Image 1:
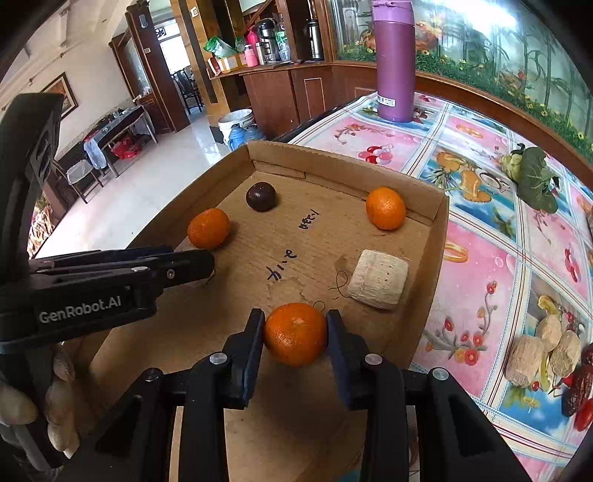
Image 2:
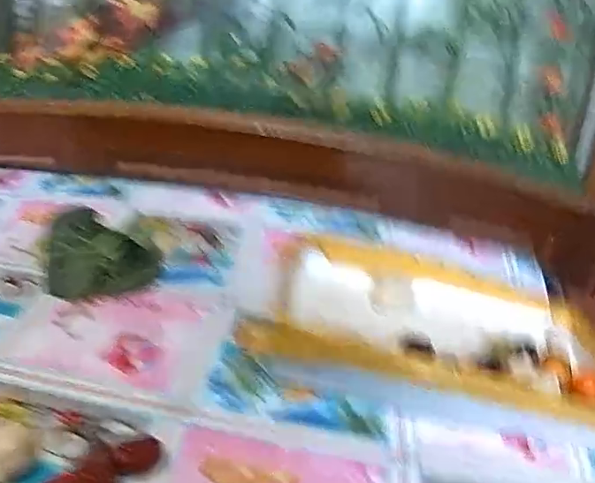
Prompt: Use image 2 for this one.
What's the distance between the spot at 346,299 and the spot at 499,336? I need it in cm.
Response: 14.8

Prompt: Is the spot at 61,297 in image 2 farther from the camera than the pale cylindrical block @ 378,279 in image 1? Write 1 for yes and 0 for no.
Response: 1

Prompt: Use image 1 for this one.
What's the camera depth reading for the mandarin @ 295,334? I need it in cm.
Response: 10.1

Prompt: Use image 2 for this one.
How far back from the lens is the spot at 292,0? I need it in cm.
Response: 127.3

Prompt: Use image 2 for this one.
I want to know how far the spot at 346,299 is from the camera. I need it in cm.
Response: 48.6

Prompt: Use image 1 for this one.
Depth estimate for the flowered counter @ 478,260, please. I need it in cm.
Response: 13.9

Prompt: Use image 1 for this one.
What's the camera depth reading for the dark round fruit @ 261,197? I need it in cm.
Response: 18.7

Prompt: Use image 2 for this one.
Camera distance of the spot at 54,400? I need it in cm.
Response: 30.3

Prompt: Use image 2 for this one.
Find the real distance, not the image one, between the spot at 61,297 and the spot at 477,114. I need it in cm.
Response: 120.5

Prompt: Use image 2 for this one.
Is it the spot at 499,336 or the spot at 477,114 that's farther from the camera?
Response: spot at 477,114

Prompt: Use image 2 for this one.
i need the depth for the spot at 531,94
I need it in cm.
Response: 131.2

